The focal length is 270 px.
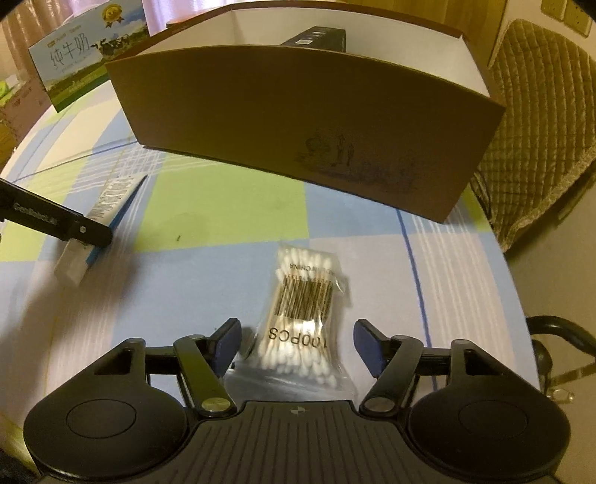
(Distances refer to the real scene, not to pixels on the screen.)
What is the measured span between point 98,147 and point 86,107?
220 millimetres

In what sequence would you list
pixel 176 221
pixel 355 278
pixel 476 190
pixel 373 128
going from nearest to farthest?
pixel 373 128, pixel 355 278, pixel 176 221, pixel 476 190

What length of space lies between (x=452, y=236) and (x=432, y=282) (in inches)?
1.94

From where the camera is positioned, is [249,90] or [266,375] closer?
[266,375]

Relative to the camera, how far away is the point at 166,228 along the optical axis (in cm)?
21.2

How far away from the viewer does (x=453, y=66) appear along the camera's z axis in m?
0.253

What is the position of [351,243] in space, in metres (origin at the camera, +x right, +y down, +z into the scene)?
(0.039, -0.010, 0.198)

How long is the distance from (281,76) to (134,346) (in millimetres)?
168

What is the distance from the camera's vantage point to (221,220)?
0.700ft

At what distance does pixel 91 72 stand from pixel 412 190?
2.221 ft

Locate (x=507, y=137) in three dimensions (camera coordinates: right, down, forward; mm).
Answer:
(531, -303, 503)

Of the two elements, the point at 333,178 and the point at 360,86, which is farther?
the point at 333,178

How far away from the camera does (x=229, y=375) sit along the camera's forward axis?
151 millimetres

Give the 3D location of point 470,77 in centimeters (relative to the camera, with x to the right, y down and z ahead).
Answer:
(16.1, -16.7, 18.0)

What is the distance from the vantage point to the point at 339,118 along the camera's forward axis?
16.4 cm

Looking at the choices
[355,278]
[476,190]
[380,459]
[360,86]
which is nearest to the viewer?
[380,459]

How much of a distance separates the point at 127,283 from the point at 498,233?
75.6 cm

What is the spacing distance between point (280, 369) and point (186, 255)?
0.110m

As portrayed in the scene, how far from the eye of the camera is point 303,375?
0.461 ft

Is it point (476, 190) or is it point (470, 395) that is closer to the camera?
point (470, 395)

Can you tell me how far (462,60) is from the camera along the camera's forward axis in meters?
0.214

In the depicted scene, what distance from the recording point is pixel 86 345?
0.519 feet

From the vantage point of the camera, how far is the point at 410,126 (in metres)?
0.147
